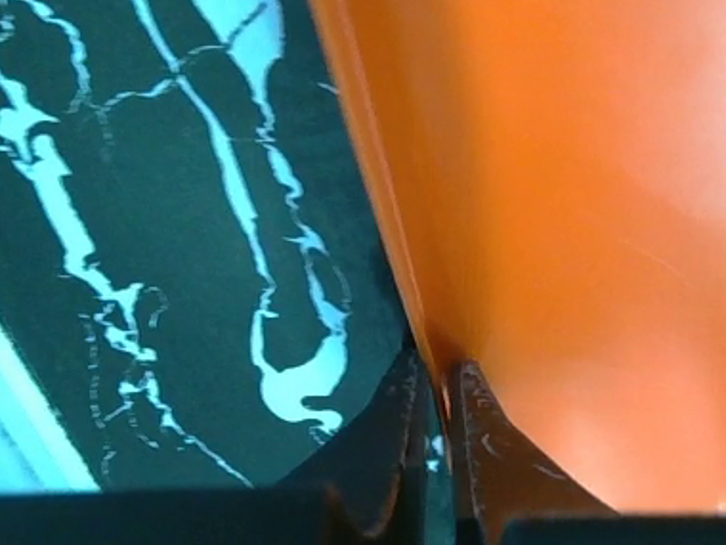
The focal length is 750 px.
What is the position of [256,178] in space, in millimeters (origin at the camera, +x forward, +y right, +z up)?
(138, -19, 17)

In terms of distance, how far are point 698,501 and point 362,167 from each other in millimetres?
105

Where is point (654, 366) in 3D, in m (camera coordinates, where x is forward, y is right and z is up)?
(0.142, 0.058, -0.019)

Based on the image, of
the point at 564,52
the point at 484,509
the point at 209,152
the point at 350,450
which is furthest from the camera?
the point at 209,152

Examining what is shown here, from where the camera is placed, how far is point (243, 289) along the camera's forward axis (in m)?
0.15

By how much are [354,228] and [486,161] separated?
0.091ft

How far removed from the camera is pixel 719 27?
0.11 meters

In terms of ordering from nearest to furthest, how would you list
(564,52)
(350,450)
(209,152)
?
(350,450), (564,52), (209,152)

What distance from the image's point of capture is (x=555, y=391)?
14.9 centimetres

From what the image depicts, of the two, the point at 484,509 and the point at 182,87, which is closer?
the point at 484,509

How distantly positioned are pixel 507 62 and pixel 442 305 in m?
0.05

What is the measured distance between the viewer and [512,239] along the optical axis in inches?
5.28

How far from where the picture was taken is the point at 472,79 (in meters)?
0.12

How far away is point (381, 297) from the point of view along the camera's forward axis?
14.6 centimetres

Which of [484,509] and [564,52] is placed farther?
[564,52]

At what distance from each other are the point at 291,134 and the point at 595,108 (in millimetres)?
52

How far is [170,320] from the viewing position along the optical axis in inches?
6.19

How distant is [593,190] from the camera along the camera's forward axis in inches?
4.98

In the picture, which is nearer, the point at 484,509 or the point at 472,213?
the point at 484,509

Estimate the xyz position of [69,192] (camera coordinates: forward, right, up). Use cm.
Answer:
(14.6, -5.4, 1.5)

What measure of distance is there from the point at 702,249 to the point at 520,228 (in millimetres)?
33

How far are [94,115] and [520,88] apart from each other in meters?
0.07

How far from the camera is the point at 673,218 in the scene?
0.13 metres
